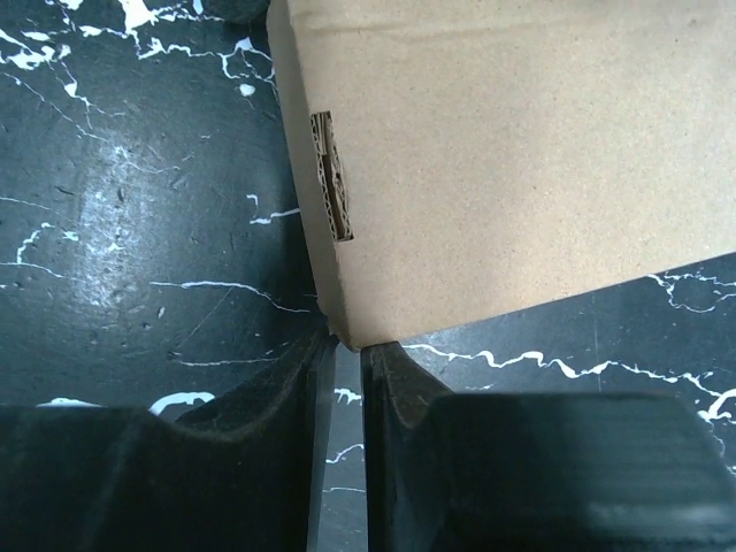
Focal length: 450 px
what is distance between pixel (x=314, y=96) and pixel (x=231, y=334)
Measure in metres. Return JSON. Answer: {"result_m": 0.088}
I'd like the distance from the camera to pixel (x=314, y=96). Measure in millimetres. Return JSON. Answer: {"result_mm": 111}
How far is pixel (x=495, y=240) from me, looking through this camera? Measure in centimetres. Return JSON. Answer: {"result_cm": 11.9}
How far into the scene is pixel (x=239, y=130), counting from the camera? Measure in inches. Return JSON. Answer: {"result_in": 5.9}
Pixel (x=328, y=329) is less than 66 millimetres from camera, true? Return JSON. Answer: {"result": false}
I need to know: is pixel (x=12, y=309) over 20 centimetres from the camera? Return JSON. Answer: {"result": false}
